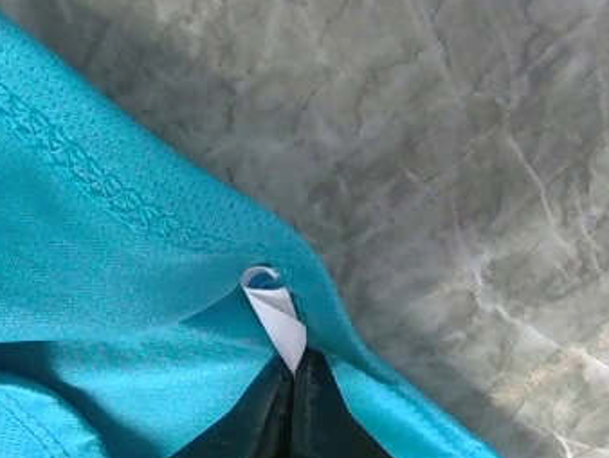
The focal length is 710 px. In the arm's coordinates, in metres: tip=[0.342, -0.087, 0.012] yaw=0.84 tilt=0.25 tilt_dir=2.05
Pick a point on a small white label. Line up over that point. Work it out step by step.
Small white label: pixel (272, 307)
Spot straight below the gripper: (296, 360)
Gap right in the picture ≈ -0.004 m
Gap up in the picture ≈ 0.023 m
Picture right, in the arm's axes = (cos(yaw), sin(yaw)) = (cos(0.84), sin(0.84)) = (0.667, 0.745)
Picture up, in the arm's axes = (-sin(yaw), cos(yaw)) = (-0.745, 0.667)
Move = gap right × picture right + gap up × picture up = -0.004 × (0.667, 0.745) + 0.023 × (-0.745, 0.667) = (-0.020, 0.012) m
Goal = tip + move = (0.342, -0.087) + (-0.020, 0.012) = (0.322, -0.075) m
Distance to move = √((-0.020)² + 0.012²) = 0.023 m
Lined up before the move (within 0.02 m)? 0.023 ≥ 0.02, so no
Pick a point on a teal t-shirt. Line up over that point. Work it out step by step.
Teal t-shirt: pixel (0, 211)
Spot straight below the gripper: (296, 360)
Gap right in the picture ≈ -0.048 m
Gap up in the picture ≈ 0.044 m
Picture right, in the arm's axes = (cos(yaw), sin(yaw)) = (cos(0.84), sin(0.84)) = (0.667, 0.745)
Picture up, in the arm's axes = (-sin(yaw), cos(yaw)) = (-0.745, 0.667)
Move = gap right × picture right + gap up × picture up = -0.048 × (0.667, 0.745) + 0.044 × (-0.745, 0.667) = (-0.065, -0.006) m
Goal = tip + move = (0.342, -0.087) + (-0.065, -0.006) = (0.277, -0.093) m
Distance to move = √((-0.065)² + (-0.006)²) = 0.065 m
Lined up before the move (within 0.02 m)? 0.065 ≥ 0.02, so no
